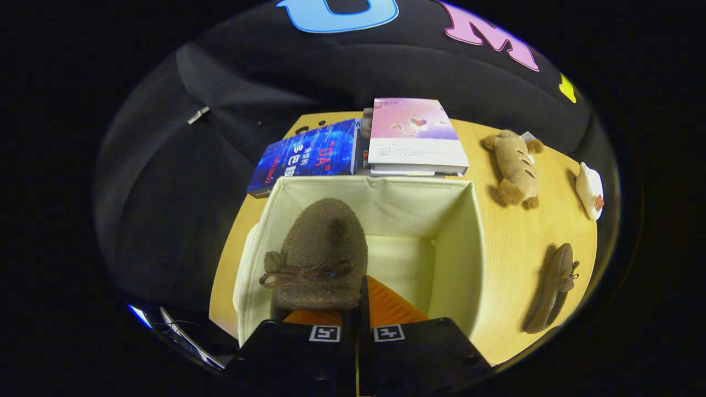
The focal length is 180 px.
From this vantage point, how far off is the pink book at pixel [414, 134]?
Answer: The pink book at pixel [414, 134] sits about 27.5 cm away.
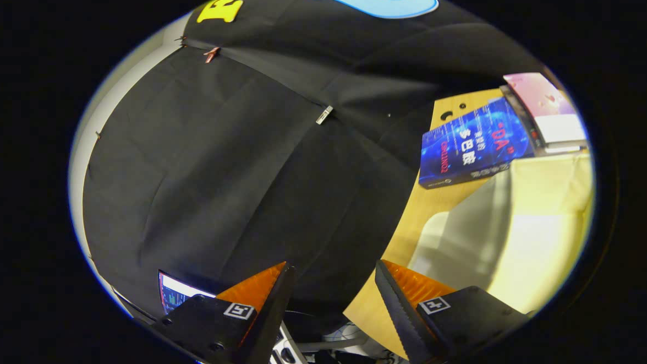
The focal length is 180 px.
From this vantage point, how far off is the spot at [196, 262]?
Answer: The spot at [196, 262] sits about 48.8 cm away.
